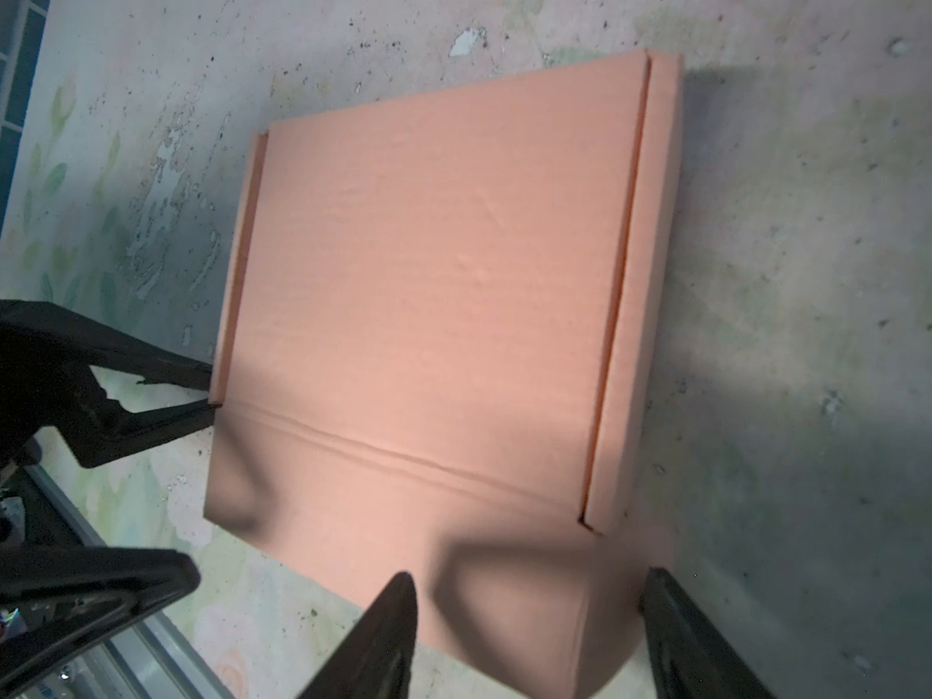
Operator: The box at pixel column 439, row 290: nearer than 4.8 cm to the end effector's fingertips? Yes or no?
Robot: no
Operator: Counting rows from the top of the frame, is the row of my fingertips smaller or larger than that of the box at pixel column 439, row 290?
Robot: larger
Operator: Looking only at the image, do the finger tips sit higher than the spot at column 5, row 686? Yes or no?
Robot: yes
